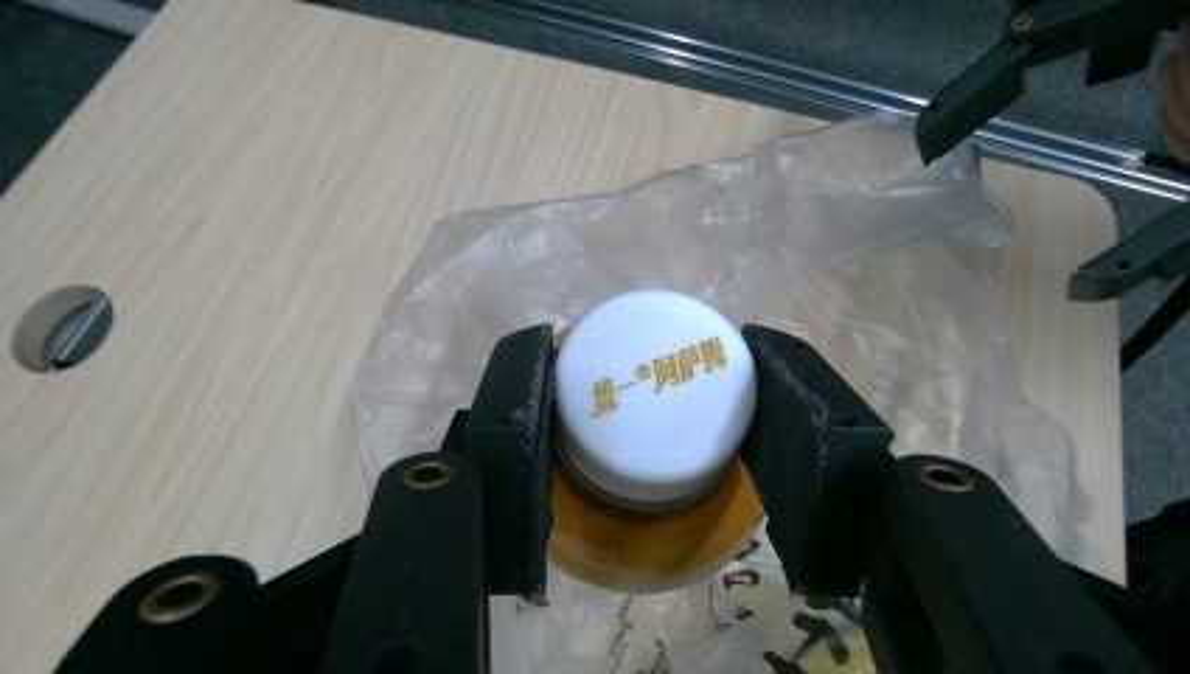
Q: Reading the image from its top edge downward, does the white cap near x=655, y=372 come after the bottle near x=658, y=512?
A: no
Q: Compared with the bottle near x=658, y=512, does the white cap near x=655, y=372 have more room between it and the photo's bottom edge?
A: yes
